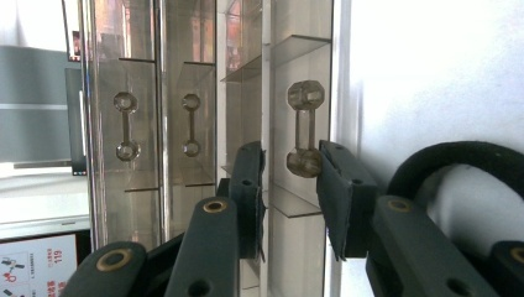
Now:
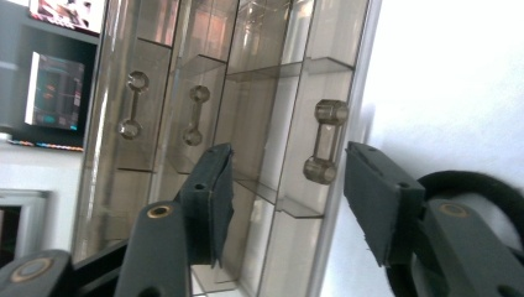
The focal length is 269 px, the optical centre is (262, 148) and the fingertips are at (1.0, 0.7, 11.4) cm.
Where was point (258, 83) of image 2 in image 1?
[252, 79]
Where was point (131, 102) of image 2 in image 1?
[122, 123]
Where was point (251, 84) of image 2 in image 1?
[243, 82]
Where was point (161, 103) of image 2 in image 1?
[154, 119]
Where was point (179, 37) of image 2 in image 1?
[160, 49]
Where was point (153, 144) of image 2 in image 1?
[153, 161]
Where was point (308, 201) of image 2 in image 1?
[301, 197]
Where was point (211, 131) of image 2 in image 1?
[212, 138]
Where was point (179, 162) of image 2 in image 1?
[183, 175]
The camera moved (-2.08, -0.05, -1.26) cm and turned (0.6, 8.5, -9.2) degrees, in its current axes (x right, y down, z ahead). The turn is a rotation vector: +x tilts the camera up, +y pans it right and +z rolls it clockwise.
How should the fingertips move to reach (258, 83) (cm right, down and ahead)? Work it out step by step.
In image 1: (252, 79)
Lens distortion: small
Without the rotation = (252, 79) rotated by (-0.6, -8.5, 9.2) degrees = (223, 77)
Disparity in x = 223 - 258 = -35 px
Pixels from centre = 223 - 262 = -39 px
Depth = (focal length · move right - pixels from centre · move ahead) / disparity = (269 · (-2.08) - (-39) · (-1.26)) / (-35) = (-559.52 - 49.14) / (-35) = -608.66 / (-35) = 17.4 cm
Right of the camera = (x - centre x) · depth / focal length = (258 - 262) · 17.4 / 269 = -0.3 cm
Down from the camera = (y - centre y) · depth / focal length = (83 - 148) · 17.4 / 269 = -4.2 cm
From the fingertips = (right, down, depth) - fingertips = (-0.3, -4.2, 17.4) - (1.0, 0.7, 11.4) = (-1.3, -4.9, 6.0) cm
Between the fingers? no
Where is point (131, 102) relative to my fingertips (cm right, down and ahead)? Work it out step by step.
In image 1: (122, 123)
Lens distortion: small
Without the rotation = (122, 123) rotated by (-0.6, -8.5, 9.2) degrees = (73, 96)
Disparity in x = 73 - 131 = -58 px
Pixels from centre = 73 - 262 = -189 px
Depth = (focal length · move right - pixels from centre · move ahead) / disparity = (269 · (-2.08) - (-189) · (-1.26)) / (-58) = (-559.52 - 238.14) / (-58) = -797.66 / (-58) = 13.8 cm
Right of the camera = (x - centre x) · depth / focal length = (131 - 262) · 13.8 / 269 = -6.7 cm
Down from the camera = (y - centre y) · depth / focal length = (102 - 148) · 13.8 / 269 = -2.4 cm
From the fingertips = (right, down, depth) - fingertips = (-6.7, -2.4, 13.8) - (1.0, 0.7, 11.4) = (-7.7, -3.1, 2.4) cm
Between the fingers? no
